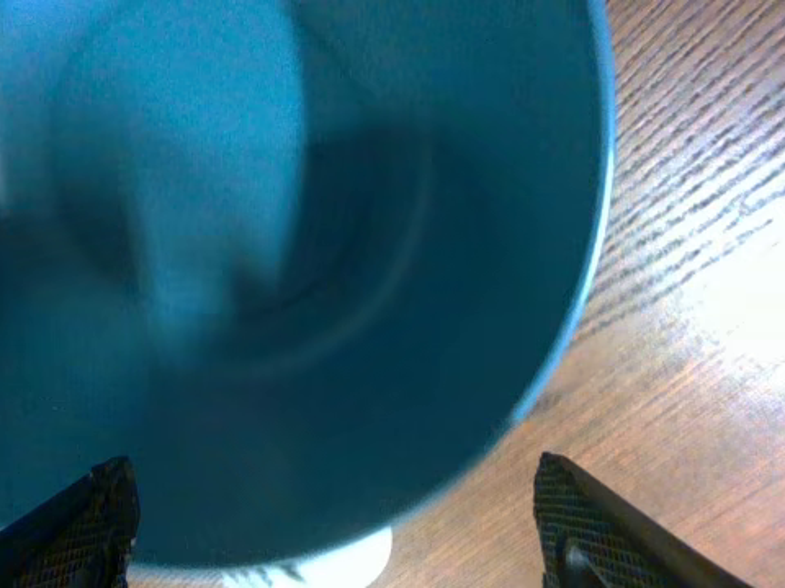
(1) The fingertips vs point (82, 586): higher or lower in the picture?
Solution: The fingertips are higher in the picture.
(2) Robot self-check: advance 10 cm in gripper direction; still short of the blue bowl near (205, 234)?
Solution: No
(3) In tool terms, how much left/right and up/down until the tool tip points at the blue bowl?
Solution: About 3.6 cm left and 2.0 cm up.
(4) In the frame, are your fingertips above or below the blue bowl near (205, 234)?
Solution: The fingertips appear below the blue bowl near (205, 234) in the frame.
